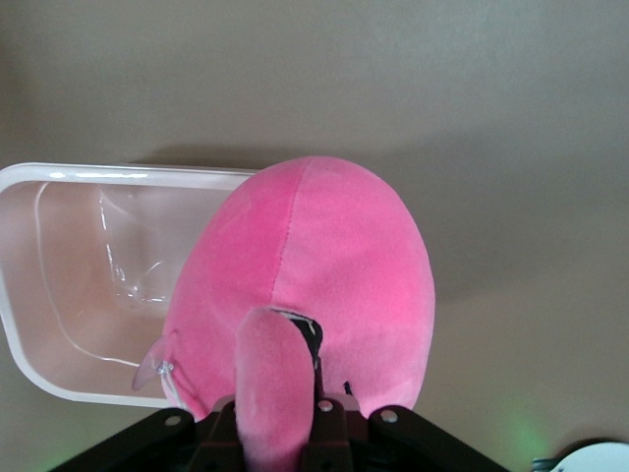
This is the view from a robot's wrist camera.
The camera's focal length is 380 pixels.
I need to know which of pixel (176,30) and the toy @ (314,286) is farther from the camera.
pixel (176,30)
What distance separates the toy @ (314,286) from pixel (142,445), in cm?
~8.2 centimeters
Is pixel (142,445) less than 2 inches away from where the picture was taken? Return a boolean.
false
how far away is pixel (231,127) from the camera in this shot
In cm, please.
~41.3 centimeters
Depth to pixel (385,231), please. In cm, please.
~19.1 centimeters
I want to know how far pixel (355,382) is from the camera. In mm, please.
~154 millimeters
